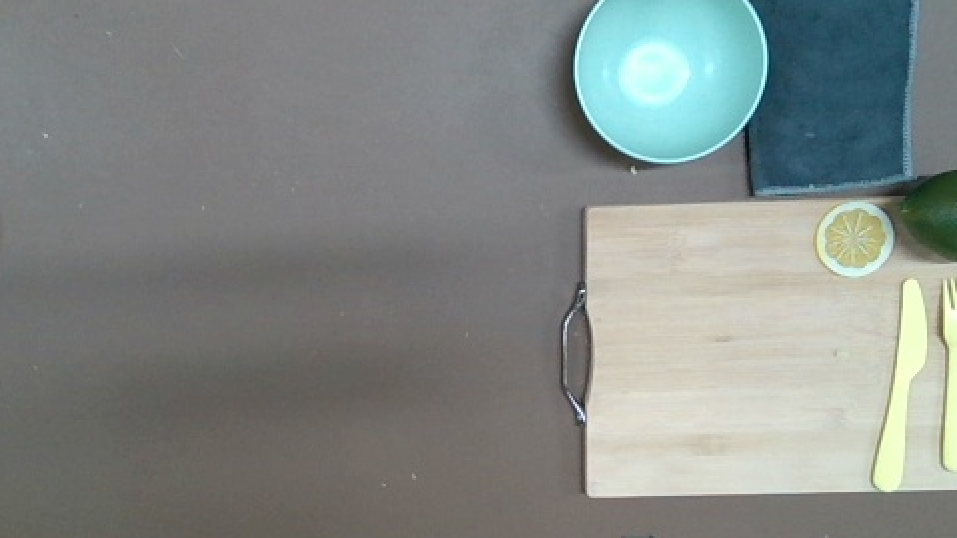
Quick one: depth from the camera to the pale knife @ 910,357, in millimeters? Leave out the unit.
603
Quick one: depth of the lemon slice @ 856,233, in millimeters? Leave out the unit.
587
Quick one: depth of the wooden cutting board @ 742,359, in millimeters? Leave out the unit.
608
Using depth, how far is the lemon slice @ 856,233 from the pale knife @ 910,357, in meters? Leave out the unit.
0.111
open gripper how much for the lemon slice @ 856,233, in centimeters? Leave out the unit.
5.9
